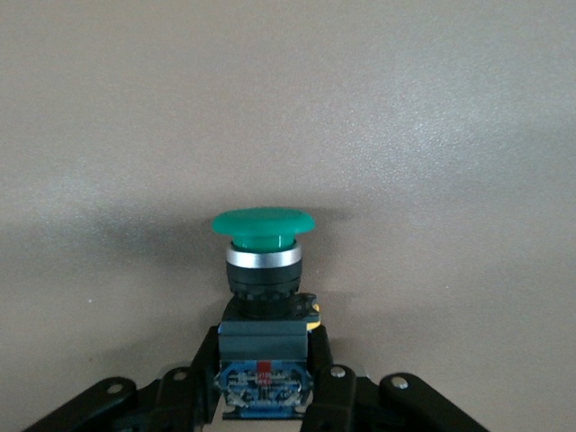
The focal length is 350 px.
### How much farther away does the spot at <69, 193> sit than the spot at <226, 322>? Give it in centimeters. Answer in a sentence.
Taking the spot at <226, 322> as the reference, the spot at <69, 193> is farther away by 2.6 cm.

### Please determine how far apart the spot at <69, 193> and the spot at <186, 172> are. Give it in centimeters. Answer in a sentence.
The segment joining the spot at <69, 193> and the spot at <186, 172> has a length of 5.4 cm.

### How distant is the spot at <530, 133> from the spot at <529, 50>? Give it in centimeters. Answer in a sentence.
Going straight from the spot at <529, 50> to the spot at <530, 133> covers 3.4 cm.

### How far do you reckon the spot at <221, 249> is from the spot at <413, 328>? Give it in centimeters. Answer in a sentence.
The distance from the spot at <221, 249> to the spot at <413, 328> is 9.2 cm.

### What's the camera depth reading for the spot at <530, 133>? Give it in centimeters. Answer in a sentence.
The distance from the camera to the spot at <530, 133> comes out to 14.5 cm.

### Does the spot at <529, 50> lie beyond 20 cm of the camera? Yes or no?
no

